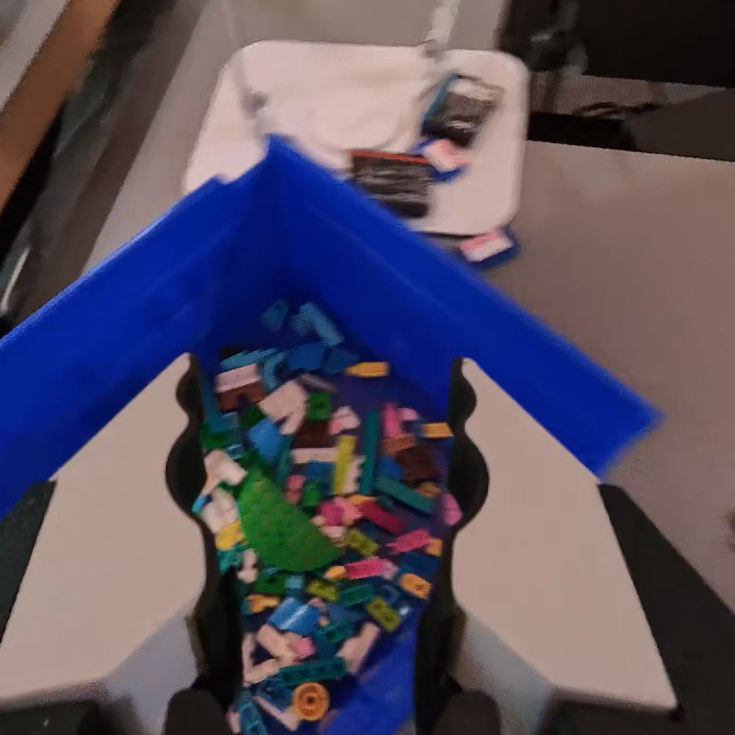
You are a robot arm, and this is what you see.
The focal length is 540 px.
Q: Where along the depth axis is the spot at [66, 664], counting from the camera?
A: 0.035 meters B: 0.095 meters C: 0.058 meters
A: C
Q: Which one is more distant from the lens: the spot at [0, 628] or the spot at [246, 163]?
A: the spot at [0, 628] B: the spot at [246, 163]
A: B
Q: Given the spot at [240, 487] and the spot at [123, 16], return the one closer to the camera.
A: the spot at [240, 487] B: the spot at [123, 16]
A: A
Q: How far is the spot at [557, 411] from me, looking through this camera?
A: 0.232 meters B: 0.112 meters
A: A
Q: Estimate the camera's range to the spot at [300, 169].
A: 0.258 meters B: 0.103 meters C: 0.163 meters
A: A
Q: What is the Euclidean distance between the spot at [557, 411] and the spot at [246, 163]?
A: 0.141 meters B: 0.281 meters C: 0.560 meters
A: B
